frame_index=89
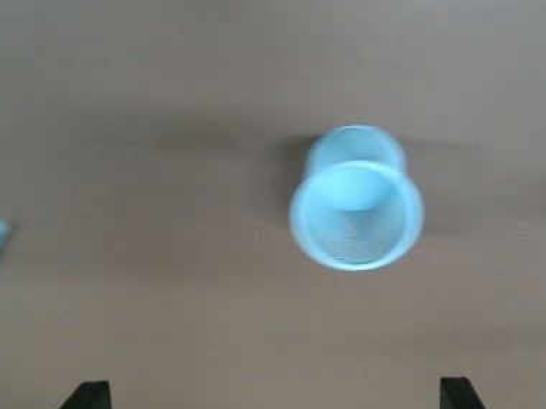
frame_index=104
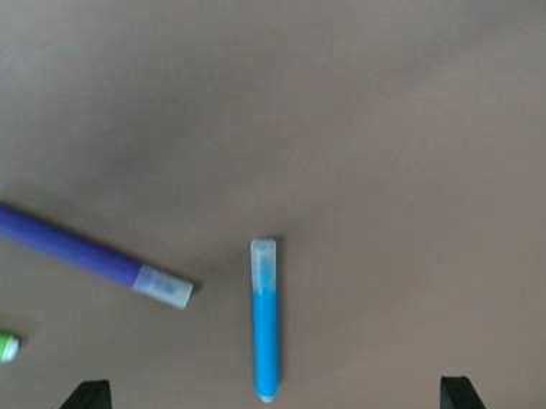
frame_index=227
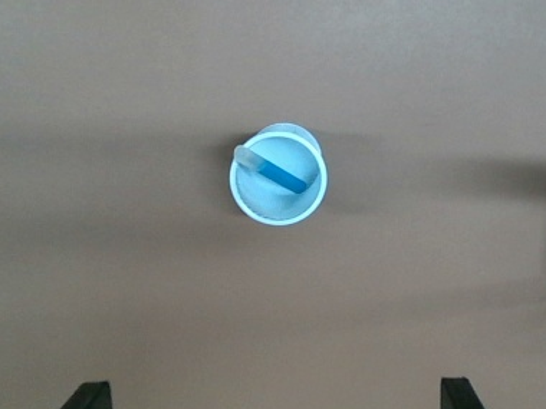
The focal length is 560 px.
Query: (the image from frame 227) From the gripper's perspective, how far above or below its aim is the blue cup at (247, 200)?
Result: 0.2 centimeters up
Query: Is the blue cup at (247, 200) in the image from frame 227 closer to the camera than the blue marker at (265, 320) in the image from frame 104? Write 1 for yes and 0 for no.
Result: 0
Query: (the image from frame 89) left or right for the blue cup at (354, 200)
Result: Right
